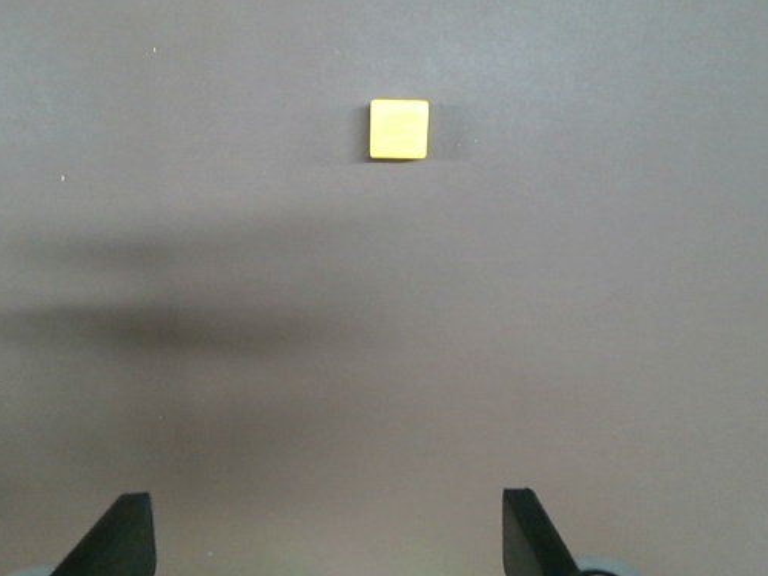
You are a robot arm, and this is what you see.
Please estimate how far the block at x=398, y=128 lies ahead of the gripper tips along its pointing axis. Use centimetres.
38.1 cm

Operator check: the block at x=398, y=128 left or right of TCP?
right

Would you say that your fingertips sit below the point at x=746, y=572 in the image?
no

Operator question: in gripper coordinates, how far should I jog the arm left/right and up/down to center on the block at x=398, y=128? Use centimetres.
right 4.1 cm; up 15.4 cm

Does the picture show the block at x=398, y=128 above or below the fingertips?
above

